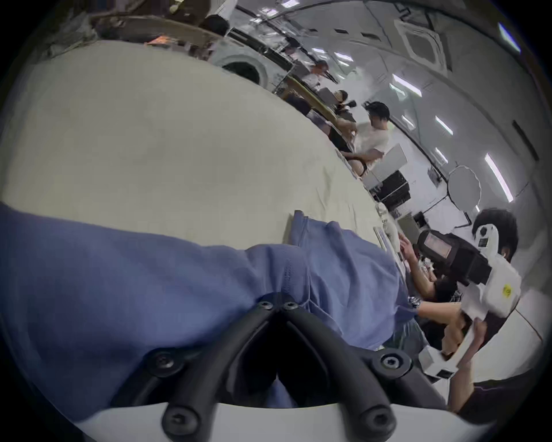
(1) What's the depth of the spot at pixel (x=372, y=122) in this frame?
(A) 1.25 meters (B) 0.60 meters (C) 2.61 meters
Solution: (A) 1.25 meters
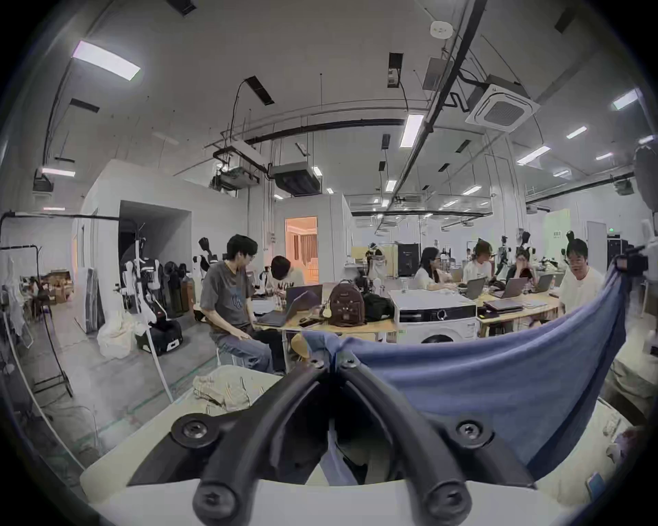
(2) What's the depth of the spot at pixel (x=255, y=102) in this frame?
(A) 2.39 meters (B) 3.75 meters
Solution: (B) 3.75 meters
